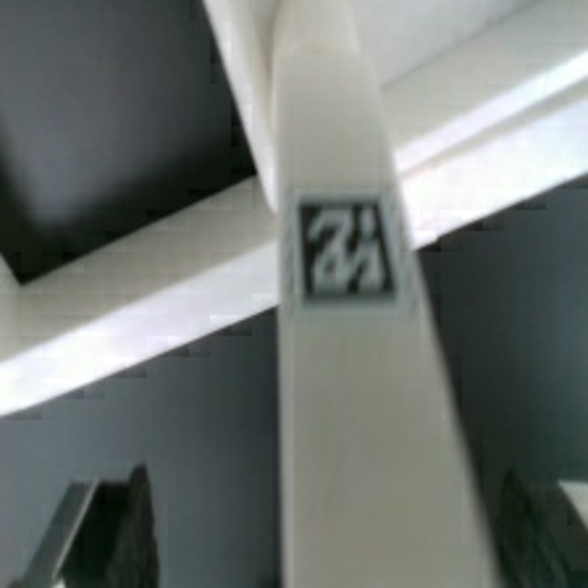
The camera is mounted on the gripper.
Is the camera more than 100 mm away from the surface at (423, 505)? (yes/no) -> no
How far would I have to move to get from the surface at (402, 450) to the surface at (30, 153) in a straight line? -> 183 mm
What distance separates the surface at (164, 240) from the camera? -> 192 mm
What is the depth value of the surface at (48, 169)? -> 187 mm
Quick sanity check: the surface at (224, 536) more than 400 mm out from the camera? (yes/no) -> no
